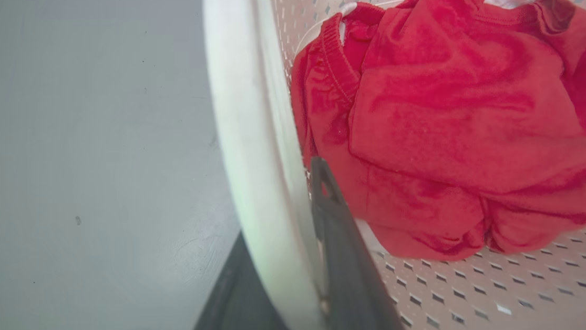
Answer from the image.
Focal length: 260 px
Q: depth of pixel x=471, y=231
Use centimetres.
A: 18.2 centimetres
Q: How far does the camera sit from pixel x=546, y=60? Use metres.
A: 0.170 metres
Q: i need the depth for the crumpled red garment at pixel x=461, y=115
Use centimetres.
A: 17.1 centimetres
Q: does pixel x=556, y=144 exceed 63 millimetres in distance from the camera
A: yep
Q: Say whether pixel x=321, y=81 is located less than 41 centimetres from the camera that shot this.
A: yep
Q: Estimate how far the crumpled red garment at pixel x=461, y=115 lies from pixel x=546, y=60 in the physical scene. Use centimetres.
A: 8.3 centimetres
